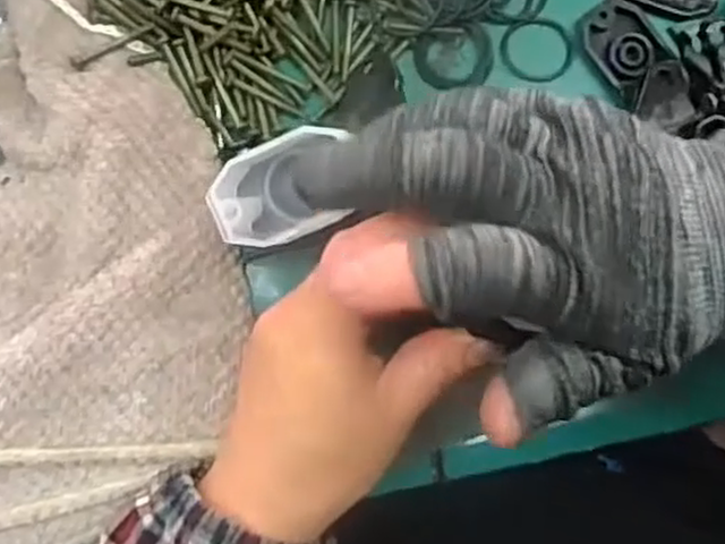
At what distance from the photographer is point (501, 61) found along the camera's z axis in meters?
0.36

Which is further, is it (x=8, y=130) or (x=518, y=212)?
(x=8, y=130)

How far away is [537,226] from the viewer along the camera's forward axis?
232 millimetres

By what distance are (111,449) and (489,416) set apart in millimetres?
160

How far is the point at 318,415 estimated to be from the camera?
0.27 meters

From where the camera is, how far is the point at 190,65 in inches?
13.20

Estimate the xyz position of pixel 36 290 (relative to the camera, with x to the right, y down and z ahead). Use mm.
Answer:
(-126, 7, 327)

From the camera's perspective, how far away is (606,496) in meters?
0.56

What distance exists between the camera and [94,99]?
319 millimetres

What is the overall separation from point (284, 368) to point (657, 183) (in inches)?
5.10

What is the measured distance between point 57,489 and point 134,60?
16.9 centimetres

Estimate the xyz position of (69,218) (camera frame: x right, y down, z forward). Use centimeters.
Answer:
(-11.4, -2.1, 32.8)

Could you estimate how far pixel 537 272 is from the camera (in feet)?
0.74

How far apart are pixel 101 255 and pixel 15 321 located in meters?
0.04

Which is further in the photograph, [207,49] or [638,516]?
[638,516]

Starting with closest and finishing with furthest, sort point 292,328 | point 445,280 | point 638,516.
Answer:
point 445,280
point 292,328
point 638,516

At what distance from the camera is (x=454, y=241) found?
0.719 ft

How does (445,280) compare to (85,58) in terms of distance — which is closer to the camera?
(445,280)

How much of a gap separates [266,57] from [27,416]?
0.556ft

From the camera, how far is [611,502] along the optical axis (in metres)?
0.56

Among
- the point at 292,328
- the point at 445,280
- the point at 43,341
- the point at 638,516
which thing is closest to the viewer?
the point at 445,280

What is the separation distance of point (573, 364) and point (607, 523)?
0.35m

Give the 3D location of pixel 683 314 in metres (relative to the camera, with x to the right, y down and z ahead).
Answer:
(0.092, 0.012, 0.238)
